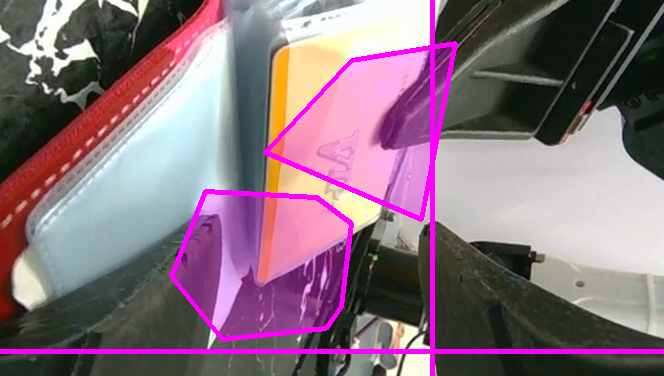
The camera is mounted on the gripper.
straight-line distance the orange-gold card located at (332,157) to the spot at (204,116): 4.9 cm
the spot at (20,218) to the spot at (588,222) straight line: 75.8 cm
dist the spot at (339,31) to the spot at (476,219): 70.8 cm
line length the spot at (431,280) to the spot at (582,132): 60.7 cm
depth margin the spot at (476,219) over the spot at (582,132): 13.8 cm
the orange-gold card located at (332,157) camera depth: 16.0 cm
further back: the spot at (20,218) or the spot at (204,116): The spot at (204,116)
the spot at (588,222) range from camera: 73.7 cm
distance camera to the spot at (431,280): 13.1 cm
